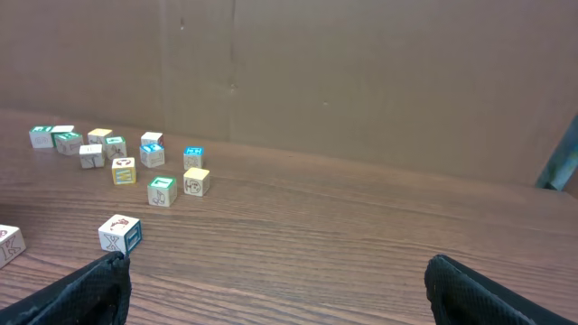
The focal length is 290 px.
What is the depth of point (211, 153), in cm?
57.8
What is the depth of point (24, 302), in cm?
6.2
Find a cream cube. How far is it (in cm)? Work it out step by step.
Position in the image: (161, 189)
Edge pixels: (162, 176), (162, 205)
Span in pixels = 205 - 176 = 29 px
Physical span ≈ 4.0 cm
Depth = focal length * physical span / span in pixels = 290 * 4.0 / 29 = 40.0 cm
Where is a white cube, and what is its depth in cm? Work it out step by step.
Position in the image: (91, 152)
Edge pixels: (90, 144), (93, 167)
Span in pixels = sqrt((93 - 90)^2 + (167 - 144)^2) = 23 px
Physical span ≈ 3.7 cm
Depth = focal length * physical span / span in pixels = 290 * 3.7 / 23 = 46.7 cm
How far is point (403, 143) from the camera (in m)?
0.61
